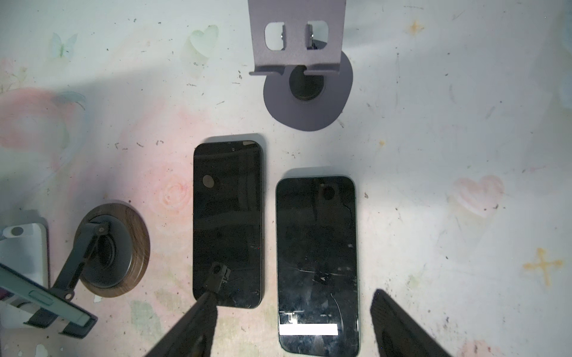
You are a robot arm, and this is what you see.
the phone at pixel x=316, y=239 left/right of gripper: Right.
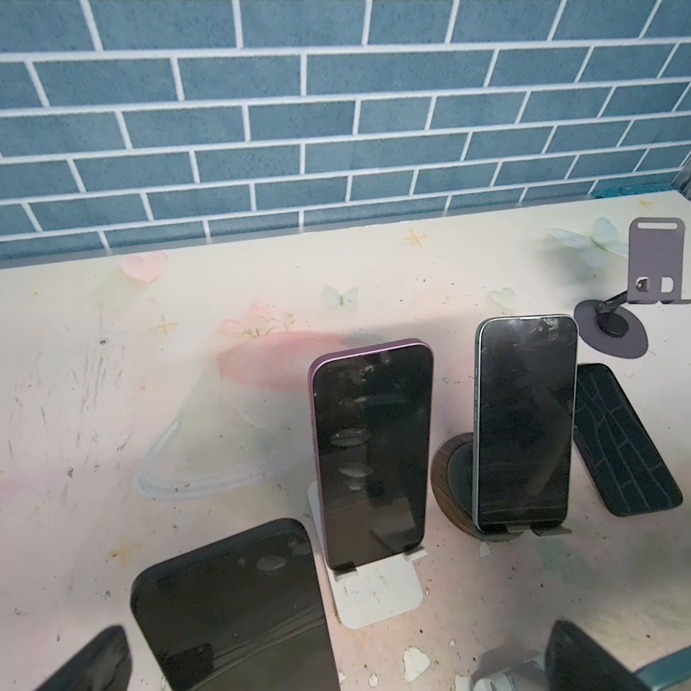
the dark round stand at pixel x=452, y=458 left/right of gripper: Right.
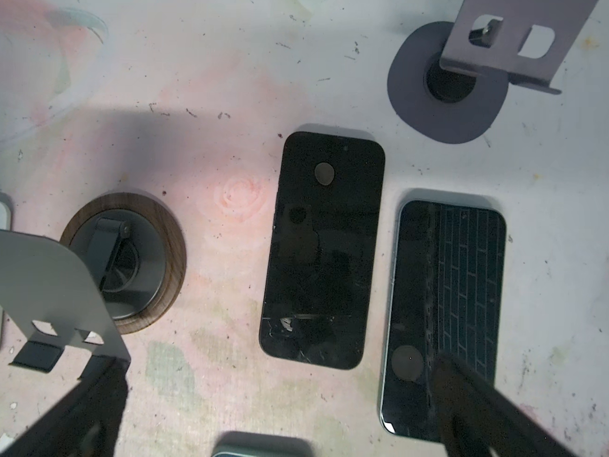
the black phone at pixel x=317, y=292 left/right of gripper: Right.
